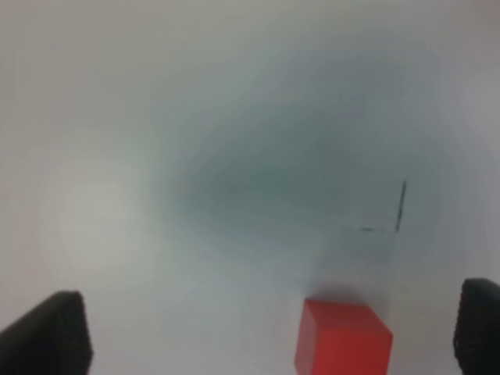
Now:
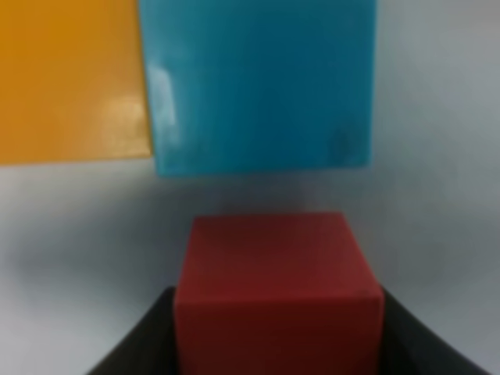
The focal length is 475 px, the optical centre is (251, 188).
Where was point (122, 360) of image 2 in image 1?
on the gripper
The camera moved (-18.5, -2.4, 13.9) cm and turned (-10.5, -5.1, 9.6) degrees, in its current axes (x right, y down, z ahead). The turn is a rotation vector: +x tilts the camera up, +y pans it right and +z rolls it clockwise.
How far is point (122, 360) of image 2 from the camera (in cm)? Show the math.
Same point in image 1: it moves with the camera, so can't triangulate
Estimated depth ≈ 10.1 cm
